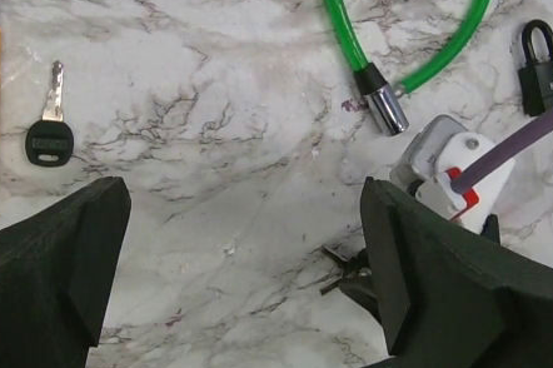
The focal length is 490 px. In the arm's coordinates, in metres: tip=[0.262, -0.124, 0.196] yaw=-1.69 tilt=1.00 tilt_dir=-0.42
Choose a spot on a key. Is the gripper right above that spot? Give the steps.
Key: at (49, 140)
Where the gripper would land: (134, 172)
Gap right in the picture: about -0.052 m
Gap up in the picture: about 0.020 m
Picture right, in the arm's axes = (cos(yaw), sin(yaw)) = (cos(-1.69), sin(-1.69)) = (-0.119, -0.993)
Picture up, in the arm's axes = (-sin(yaw), cos(yaw)) = (0.993, -0.119)
Move = gap right * picture right + gap up * picture up = -0.052 * (-0.119, -0.993) + 0.020 * (0.993, -0.119) = (0.026, 0.049) m
Target = tip + move = (0.262, -0.124) + (0.026, 0.049) = (0.288, -0.075) m
Distance to move = sqrt(0.026^2 + 0.049^2) = 0.055 m
Lined up (within 0.02 m)? 0.055 >= 0.02, so no
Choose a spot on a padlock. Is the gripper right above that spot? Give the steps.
Padlock: at (549, 79)
Where the gripper would land: (134, 172)
Gap right in the picture: about 0.369 m
Gap up in the picture: about 0.080 m
Picture right, in the arm's axes = (cos(yaw), sin(yaw)) = (cos(-1.69), sin(-1.69)) = (-0.119, -0.993)
Picture up, in the arm's axes = (-sin(yaw), cos(yaw)) = (0.993, -0.119)
Move = gap right * picture right + gap up * picture up = 0.369 * (-0.119, -0.993) + 0.080 * (0.993, -0.119) = (0.036, -0.376) m
Target = tip + move = (0.262, -0.124) + (0.036, -0.376) = (0.298, -0.500) m
Distance to move = sqrt(0.036^2 + (-0.376)^2) = 0.378 m
Lined up (within 0.02 m)? 0.378 >= 0.02, so no
